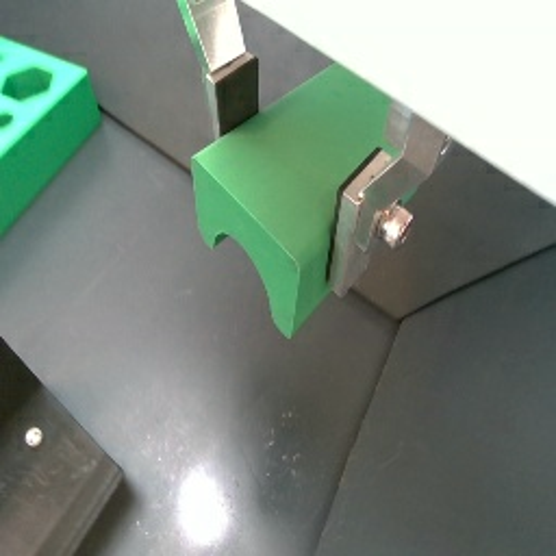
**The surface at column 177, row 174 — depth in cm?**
Looks like 38.3 cm.

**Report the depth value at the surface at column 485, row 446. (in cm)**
Looks like 19.5 cm.

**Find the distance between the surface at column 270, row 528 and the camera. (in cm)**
Depth: 23.1 cm.

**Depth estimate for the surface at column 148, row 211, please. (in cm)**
I'd say 35.5 cm.

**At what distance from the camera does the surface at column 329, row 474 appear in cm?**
The camera is 24.9 cm from the surface at column 329, row 474.

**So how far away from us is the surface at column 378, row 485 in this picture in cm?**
Looks like 21.9 cm.

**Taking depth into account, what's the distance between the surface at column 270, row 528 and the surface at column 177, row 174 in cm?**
About 28.5 cm.

